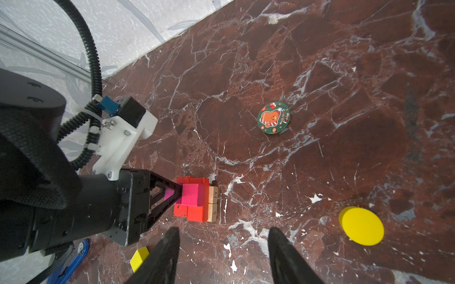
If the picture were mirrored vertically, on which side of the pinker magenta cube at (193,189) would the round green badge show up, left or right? right
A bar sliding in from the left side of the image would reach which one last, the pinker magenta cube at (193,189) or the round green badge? the round green badge
